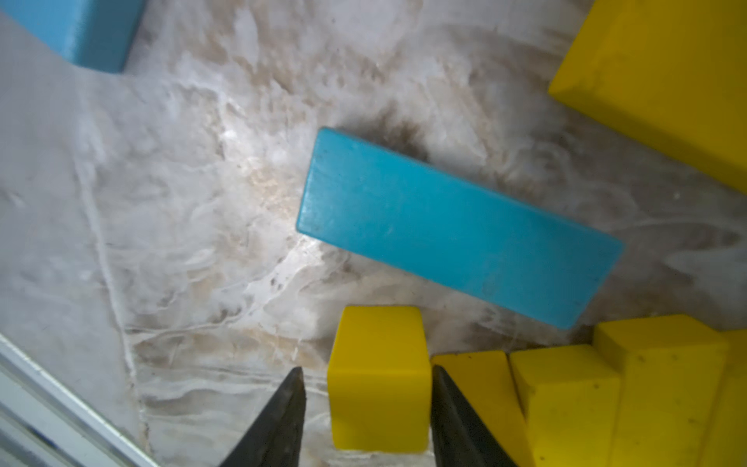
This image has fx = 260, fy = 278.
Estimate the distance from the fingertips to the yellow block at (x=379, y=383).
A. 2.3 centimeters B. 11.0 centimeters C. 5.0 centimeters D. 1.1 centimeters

A

